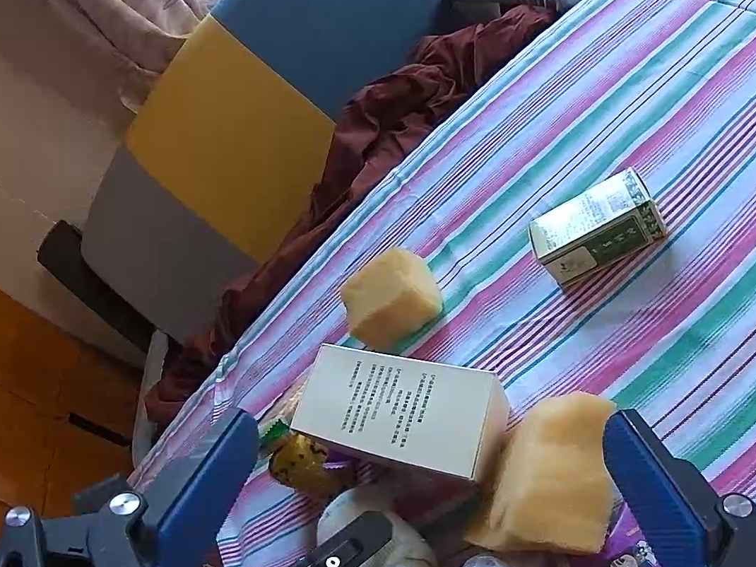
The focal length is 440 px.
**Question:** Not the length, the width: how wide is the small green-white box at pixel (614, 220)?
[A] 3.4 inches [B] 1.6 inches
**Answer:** B

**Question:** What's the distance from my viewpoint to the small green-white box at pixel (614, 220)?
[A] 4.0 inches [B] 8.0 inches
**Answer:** B

